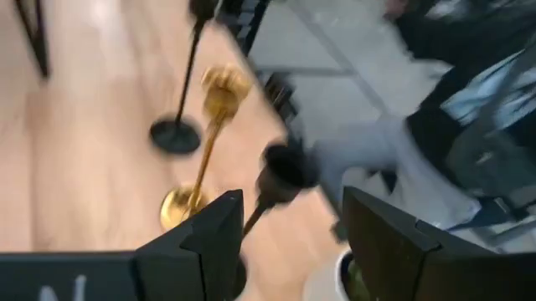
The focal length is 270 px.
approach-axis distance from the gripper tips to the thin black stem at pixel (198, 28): 17.8 cm.
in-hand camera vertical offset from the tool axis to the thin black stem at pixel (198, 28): Up by 7.9 cm.
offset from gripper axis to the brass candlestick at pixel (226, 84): Left by 3.9 cm, up by 3.7 cm.
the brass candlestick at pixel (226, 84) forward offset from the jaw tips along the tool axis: 8.7 cm.
